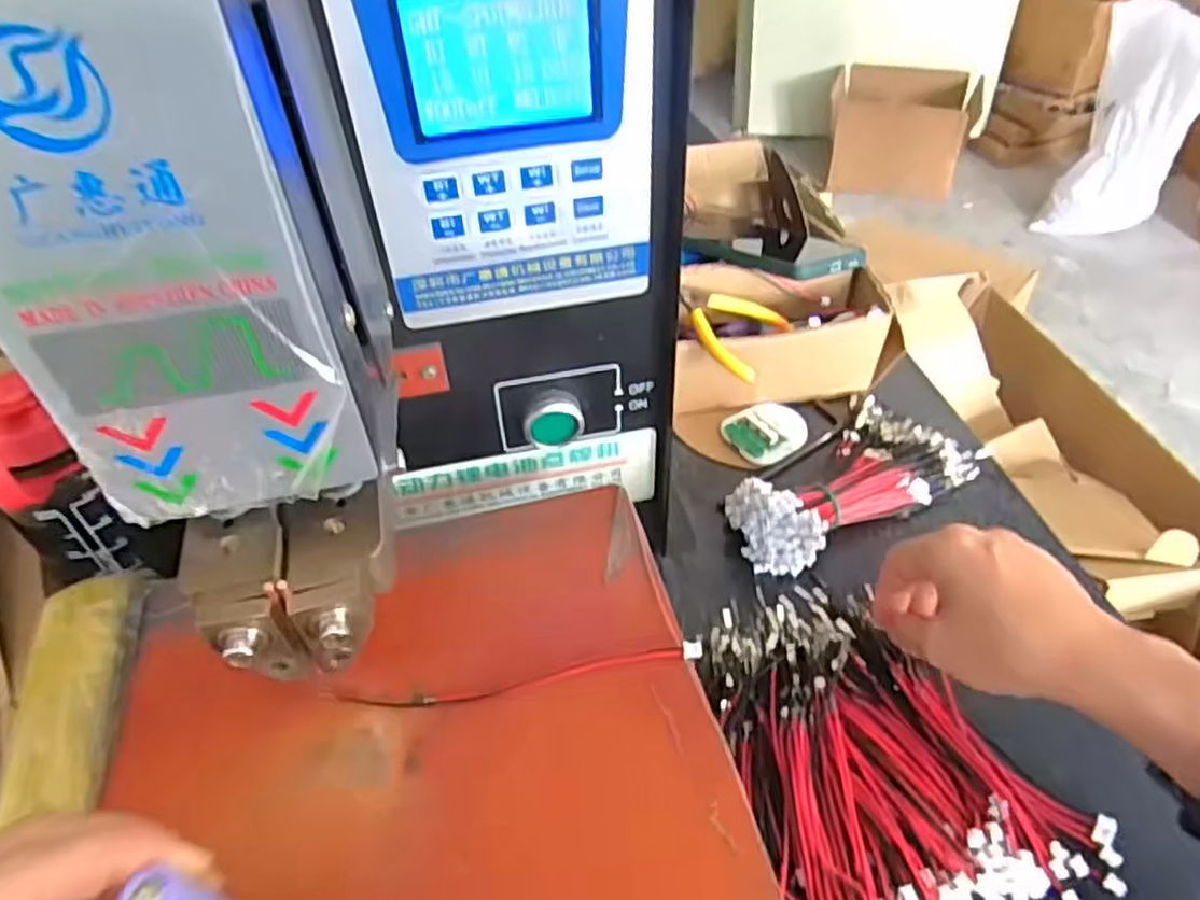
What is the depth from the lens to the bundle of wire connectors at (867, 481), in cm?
50.3
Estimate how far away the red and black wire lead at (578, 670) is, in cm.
30.4
